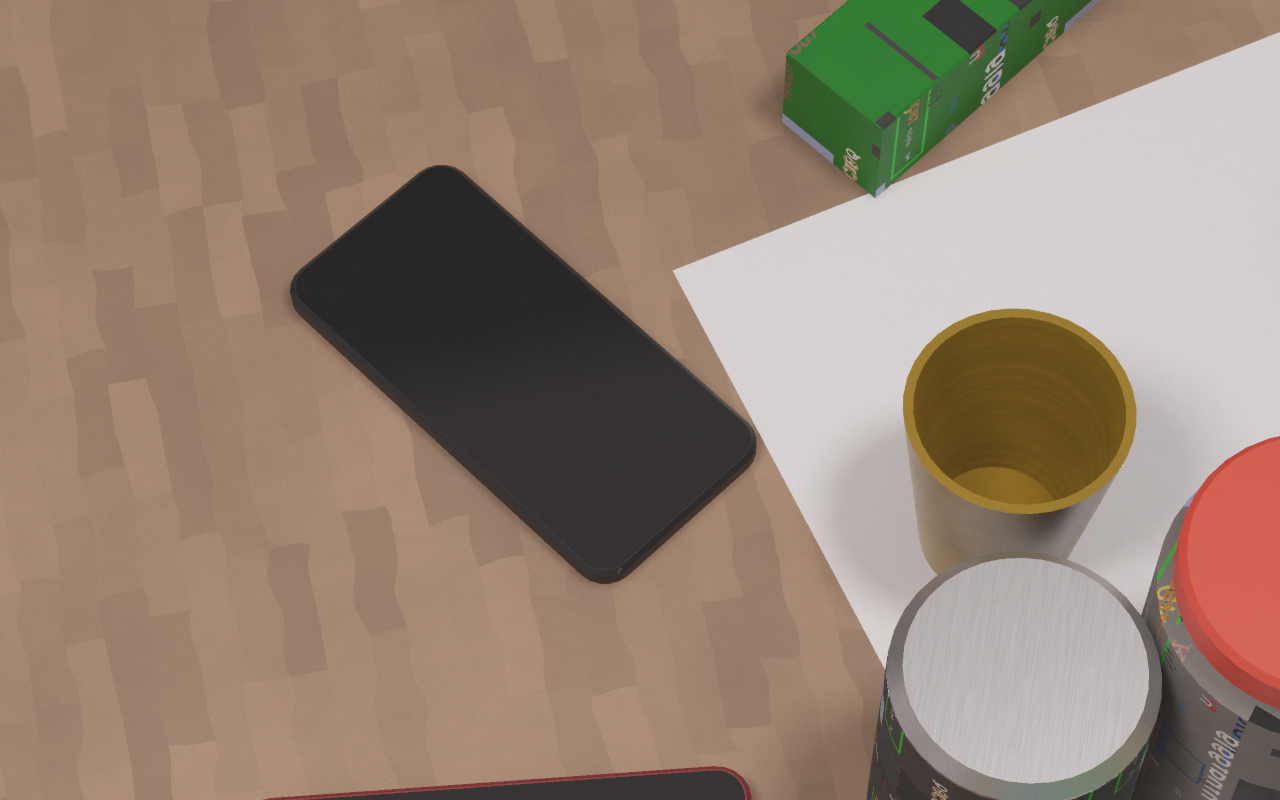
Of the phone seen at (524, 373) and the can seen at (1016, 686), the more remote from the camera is the phone.
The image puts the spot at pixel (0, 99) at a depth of 113 cm.
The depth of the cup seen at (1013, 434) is 105 cm.
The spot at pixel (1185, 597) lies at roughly 90 cm from the camera.
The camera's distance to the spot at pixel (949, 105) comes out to 111 cm.
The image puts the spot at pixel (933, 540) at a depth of 103 cm.
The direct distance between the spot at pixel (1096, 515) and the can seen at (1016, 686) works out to 16 cm.
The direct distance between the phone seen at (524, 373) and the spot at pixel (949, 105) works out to 17 cm.
